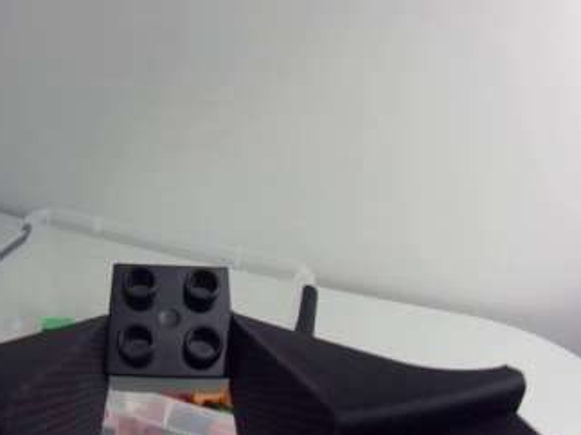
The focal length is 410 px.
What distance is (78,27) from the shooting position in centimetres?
50.9

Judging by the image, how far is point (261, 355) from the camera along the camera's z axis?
7.4 centimetres

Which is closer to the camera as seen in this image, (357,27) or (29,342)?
(29,342)

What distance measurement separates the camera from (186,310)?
0.097 metres

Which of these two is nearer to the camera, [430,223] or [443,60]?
[443,60]

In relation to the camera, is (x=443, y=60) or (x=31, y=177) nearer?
(x=443, y=60)

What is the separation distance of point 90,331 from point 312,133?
0.512m

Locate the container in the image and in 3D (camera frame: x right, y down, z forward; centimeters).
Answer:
(2, 265), at (-25.8, 4.5, 30.4)

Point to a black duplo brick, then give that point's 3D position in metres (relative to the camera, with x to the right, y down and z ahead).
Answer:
(169, 319), at (-0.029, 0.025, 0.095)

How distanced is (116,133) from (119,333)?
56.9cm

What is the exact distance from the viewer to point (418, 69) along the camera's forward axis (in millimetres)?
512

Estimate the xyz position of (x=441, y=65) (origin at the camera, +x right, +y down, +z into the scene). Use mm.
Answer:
(217, -199, 507)

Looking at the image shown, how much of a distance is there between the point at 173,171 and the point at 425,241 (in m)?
0.407

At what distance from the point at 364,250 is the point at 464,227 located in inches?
6.61

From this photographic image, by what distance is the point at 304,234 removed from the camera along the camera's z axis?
2.075ft

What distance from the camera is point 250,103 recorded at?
0.552 metres

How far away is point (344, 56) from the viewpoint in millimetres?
514

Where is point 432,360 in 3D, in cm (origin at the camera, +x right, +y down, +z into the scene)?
(21.3, 19.7, 53.8)

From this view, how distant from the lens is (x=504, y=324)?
644 millimetres
